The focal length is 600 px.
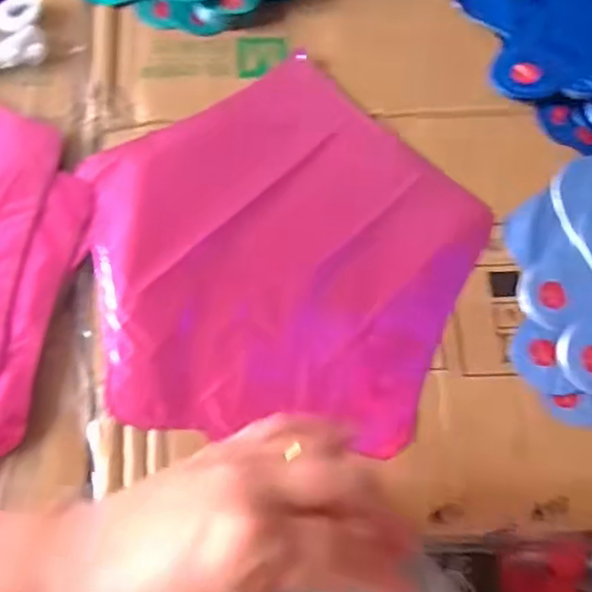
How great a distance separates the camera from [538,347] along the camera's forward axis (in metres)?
0.357

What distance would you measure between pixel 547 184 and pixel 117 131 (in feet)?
0.868

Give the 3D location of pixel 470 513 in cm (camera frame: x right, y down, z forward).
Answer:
(8.8, 11.3, 33.2)

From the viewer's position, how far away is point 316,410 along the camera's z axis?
33.2 centimetres

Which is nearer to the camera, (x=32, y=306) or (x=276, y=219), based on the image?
(x=32, y=306)

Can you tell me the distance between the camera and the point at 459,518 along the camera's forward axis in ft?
1.080

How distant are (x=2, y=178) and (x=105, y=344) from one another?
122 mm

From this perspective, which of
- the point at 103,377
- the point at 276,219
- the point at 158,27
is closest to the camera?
the point at 103,377

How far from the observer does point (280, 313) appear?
1.137 ft

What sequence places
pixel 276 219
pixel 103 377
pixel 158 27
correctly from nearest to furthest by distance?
1. pixel 103 377
2. pixel 276 219
3. pixel 158 27

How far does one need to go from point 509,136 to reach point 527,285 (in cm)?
10.0

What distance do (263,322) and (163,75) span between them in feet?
0.590

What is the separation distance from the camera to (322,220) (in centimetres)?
36.3

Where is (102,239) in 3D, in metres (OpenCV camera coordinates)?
(-0.116, -0.034, 0.347)

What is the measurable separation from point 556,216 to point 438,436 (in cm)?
14.9

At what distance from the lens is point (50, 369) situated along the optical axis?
319 mm

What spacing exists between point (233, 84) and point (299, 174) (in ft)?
0.262

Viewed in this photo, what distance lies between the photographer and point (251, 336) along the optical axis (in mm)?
341

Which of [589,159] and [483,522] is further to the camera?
[589,159]

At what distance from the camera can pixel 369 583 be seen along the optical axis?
8.80 inches

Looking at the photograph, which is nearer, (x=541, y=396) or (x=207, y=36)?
(x=541, y=396)

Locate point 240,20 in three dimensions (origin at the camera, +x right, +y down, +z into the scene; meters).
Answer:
(-0.039, -0.185, 0.405)

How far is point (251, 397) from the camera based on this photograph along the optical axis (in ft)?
1.081
